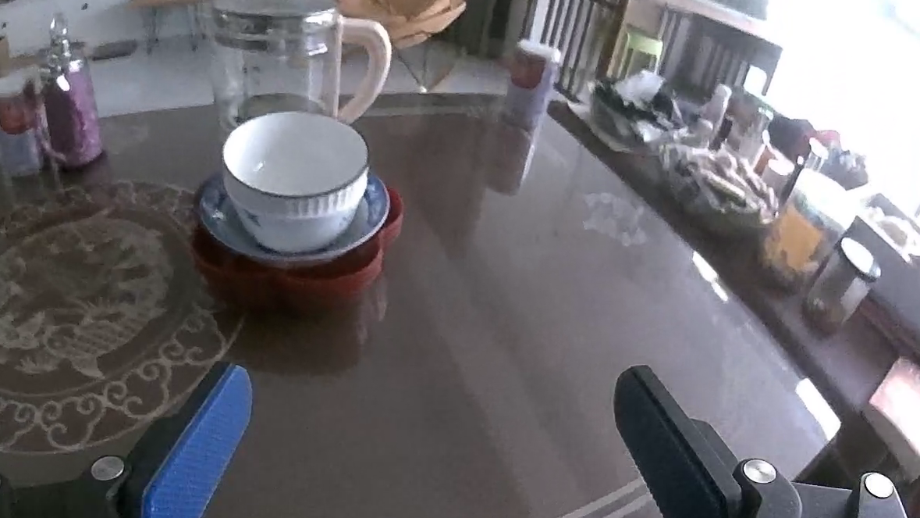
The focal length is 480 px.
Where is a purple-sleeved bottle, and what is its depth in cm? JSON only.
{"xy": [76, 145], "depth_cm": 45.0}
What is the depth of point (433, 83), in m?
2.148
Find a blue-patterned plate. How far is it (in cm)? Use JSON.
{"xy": [214, 208], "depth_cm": 35.3}
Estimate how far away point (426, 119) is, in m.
0.680
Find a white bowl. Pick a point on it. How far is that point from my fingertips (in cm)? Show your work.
Where the fingertips would meet: at (430, 367), depth: about 12.9 cm
White bowl: at (293, 170), depth: about 36.0 cm
Forward = object depth - fingertip depth = 36.0 - 12.9 = 23.1 cm
Right of the fingertips: about -10.4 cm
Down from the fingertips: about -8.6 cm
Straight-line distance = sqrt(forward^2 + right^2 + down^2) = sqrt(23.1^2 + (-10.4)^2 + (-8.6)^2) = 26.8 cm
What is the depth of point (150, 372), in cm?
30.1
